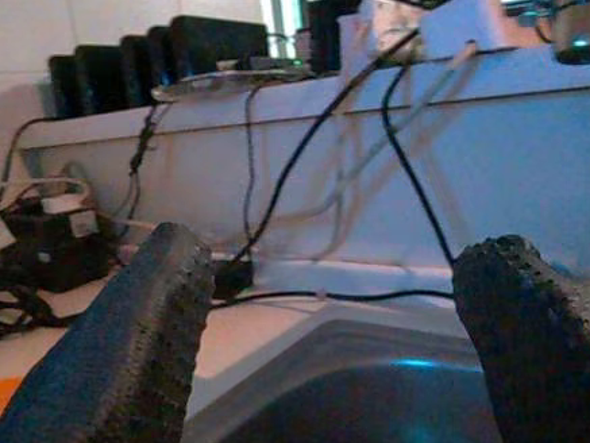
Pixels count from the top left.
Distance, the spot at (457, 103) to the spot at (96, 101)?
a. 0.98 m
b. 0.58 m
b
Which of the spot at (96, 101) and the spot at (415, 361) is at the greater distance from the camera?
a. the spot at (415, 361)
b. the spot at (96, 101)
b
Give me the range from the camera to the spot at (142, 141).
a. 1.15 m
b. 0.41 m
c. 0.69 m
c
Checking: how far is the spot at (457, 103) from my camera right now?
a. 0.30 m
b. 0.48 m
b
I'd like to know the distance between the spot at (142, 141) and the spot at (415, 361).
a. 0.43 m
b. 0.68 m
a
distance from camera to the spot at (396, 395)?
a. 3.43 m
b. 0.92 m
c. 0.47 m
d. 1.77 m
c
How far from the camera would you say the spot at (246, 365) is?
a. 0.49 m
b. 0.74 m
a
